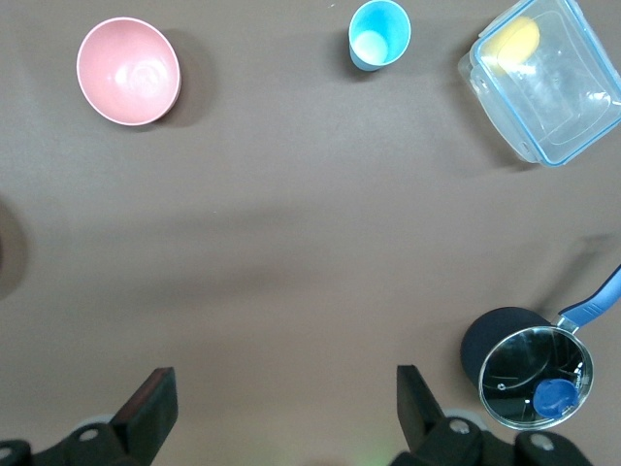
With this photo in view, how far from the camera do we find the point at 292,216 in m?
0.587

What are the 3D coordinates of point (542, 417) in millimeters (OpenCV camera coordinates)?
(329, 263, 532)

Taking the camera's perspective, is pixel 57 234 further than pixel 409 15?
Yes

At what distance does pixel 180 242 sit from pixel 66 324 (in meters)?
0.247

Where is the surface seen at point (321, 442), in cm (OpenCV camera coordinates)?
(1.6, 37.3, 67.0)

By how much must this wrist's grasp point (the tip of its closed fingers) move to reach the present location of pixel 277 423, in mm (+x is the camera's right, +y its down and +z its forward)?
(-53, 275, 497)

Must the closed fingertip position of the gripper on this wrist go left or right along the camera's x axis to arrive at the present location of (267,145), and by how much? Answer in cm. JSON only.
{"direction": "left", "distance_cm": 5.8}

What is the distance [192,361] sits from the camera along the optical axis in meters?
0.635

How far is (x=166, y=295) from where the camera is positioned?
611 mm

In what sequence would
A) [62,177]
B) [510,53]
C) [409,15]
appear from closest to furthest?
[510,53] < [409,15] < [62,177]

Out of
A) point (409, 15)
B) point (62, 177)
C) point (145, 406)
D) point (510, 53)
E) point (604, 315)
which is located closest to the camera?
point (145, 406)

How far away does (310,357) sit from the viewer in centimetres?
63.5

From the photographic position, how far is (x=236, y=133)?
56.1 cm

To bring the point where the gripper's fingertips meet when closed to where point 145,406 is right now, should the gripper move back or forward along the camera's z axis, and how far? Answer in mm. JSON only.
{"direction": "back", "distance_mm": 42}

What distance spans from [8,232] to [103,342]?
22.8 centimetres

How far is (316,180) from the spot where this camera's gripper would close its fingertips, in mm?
437

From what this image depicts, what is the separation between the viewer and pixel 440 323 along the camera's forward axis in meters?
0.626

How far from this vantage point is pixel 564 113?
50.7cm

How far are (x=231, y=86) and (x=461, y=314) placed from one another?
511 mm

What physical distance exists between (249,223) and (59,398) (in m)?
0.460

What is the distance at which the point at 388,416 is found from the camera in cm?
66.2

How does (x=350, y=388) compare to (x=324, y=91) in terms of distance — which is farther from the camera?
(x=350, y=388)

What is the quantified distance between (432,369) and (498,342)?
0.134 metres

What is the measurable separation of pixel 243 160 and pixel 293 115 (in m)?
0.102

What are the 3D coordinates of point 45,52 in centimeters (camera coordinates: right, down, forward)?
(-38.6, -26.2, 53.6)

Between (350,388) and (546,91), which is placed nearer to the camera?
(546,91)

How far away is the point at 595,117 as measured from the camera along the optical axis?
50.5cm
